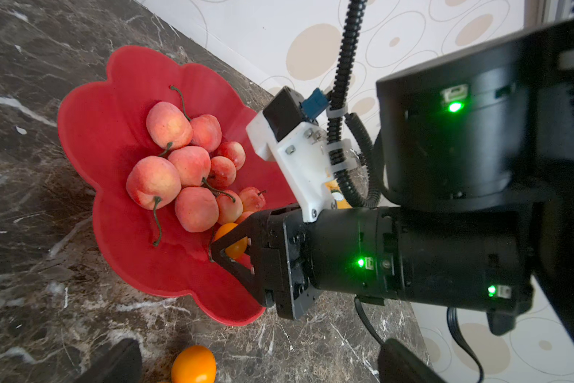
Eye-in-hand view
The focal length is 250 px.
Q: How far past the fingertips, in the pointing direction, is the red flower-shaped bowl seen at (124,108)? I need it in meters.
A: 0.163 m or so.
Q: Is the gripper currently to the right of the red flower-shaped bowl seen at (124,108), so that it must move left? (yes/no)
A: yes
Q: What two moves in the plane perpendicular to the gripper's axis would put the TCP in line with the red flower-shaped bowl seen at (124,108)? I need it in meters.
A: It's 0.115 m left and 0.068 m up in the gripper's frame.
